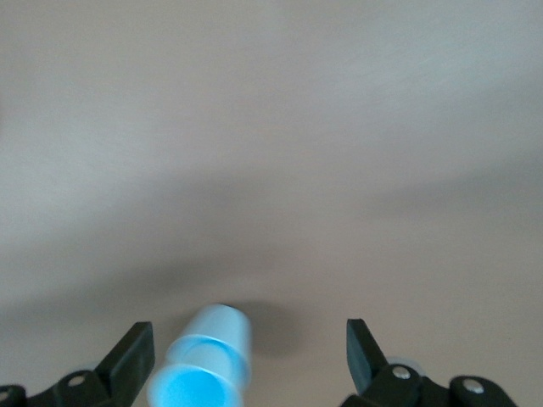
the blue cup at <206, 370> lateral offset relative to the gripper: 4.5 cm to the left.
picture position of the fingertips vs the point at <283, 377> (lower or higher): Higher.
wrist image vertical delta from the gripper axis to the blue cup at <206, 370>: 9.2 cm down.
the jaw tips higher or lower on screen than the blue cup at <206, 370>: Higher.
